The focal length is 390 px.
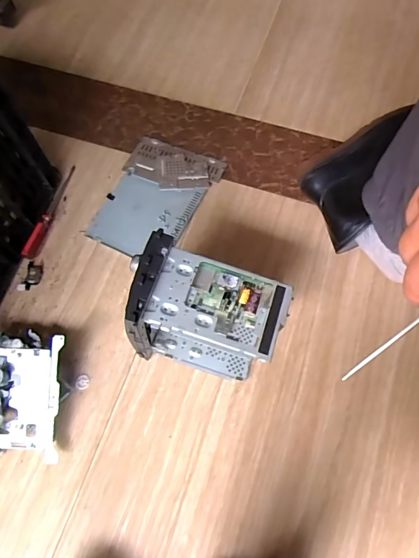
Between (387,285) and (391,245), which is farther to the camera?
(387,285)

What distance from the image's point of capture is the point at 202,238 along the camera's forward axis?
69.0 cm

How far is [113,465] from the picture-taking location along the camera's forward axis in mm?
568

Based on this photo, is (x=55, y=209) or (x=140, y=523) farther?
(x=55, y=209)

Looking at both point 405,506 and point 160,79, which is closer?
point 405,506

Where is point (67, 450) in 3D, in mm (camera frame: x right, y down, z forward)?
(-210, 255, 582)

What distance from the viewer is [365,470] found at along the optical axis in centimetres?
55.2

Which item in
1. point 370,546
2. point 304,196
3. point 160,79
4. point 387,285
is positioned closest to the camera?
point 370,546

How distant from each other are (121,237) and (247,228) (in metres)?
0.22

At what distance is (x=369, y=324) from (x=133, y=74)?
2.240 feet

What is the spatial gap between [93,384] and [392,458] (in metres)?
0.45

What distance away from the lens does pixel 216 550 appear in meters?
0.53

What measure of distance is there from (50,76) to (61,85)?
3.1cm

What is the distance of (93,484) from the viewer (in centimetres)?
56.3

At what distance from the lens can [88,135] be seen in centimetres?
77.9

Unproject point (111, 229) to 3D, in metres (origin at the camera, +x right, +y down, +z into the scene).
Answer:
(-0.174, -0.088, 0.702)

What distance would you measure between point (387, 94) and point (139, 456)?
2.681 feet

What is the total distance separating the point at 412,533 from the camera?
21.13 inches

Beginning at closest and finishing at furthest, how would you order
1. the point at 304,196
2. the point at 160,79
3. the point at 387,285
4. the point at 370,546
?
the point at 370,546, the point at 387,285, the point at 304,196, the point at 160,79

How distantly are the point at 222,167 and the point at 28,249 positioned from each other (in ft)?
1.24

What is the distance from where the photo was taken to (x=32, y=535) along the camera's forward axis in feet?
1.80

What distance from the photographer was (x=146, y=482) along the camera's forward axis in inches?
22.07

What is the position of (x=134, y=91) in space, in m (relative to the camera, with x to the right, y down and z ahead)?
(-0.154, -0.389, 0.813)
